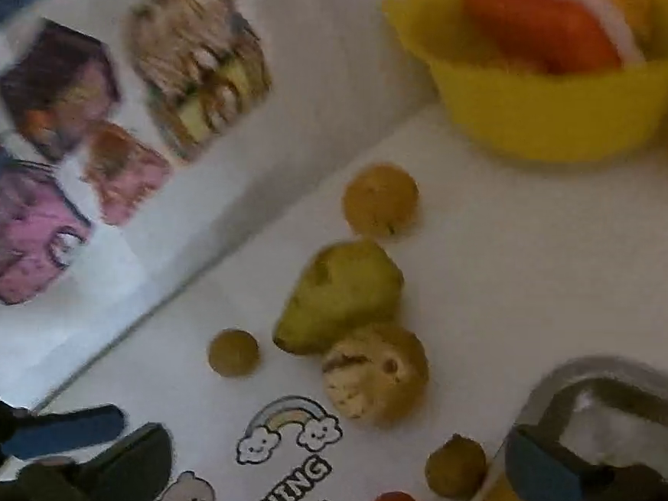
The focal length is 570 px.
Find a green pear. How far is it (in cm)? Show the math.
Position in the image: (352, 283)
Edge pixels: (278, 323), (396, 265)
Apparent size = √((396 - 278)² + (323 - 265)²) = 131 px
Real size ≈ 6.9 cm
Distance from the camera = focal length × real size / apparent size = 570 × 6.9 / 131 = 30.0 cm
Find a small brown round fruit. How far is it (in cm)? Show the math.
Position in the image: (381, 200)
Edge pixels: (343, 201), (418, 201)
Apparent size = 418 - 343 = 75 px
Real size ≈ 4.7 cm
Distance from the camera = focal length × real size / apparent size = 570 × 4.7 / 75 = 35.7 cm
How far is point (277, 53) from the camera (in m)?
0.335
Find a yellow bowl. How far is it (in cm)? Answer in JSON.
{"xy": [526, 114], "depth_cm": 30.4}
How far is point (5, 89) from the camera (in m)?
0.233
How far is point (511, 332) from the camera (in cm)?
29.9
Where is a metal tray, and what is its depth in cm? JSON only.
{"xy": [615, 411], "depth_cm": 25.2}
